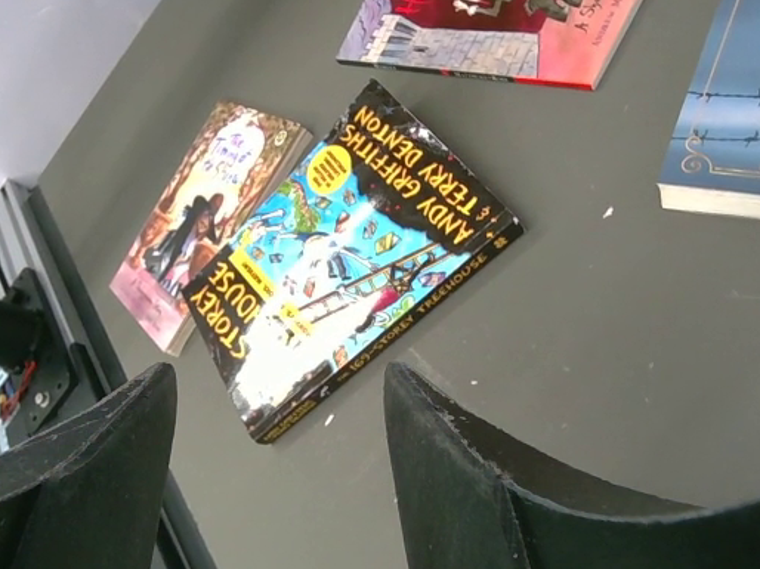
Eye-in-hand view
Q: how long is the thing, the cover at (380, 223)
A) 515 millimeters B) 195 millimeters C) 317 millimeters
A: B) 195 millimeters
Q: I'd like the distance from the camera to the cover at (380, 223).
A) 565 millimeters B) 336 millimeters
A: B) 336 millimeters
